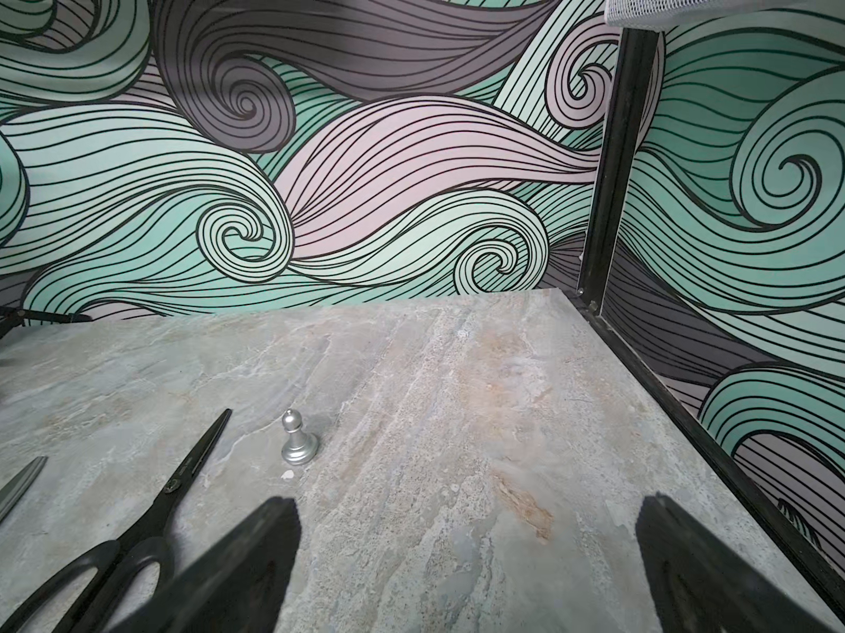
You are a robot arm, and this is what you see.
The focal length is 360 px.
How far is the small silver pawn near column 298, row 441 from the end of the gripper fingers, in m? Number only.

0.215

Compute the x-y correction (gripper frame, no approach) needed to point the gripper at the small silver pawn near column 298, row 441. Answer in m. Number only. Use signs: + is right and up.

[-0.124, -0.112]

